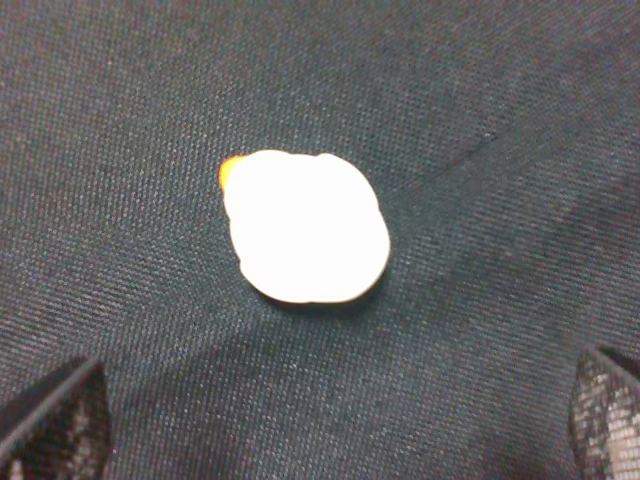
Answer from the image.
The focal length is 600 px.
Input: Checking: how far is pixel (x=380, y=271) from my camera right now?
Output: About 19.4 centimeters
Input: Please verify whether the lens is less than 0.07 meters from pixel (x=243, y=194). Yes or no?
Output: No
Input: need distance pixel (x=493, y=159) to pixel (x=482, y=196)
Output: About 1.2 centimeters
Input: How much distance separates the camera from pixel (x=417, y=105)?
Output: About 19.4 centimeters
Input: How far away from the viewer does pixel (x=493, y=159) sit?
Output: About 19.3 centimeters
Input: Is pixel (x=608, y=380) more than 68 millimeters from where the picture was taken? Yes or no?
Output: Yes
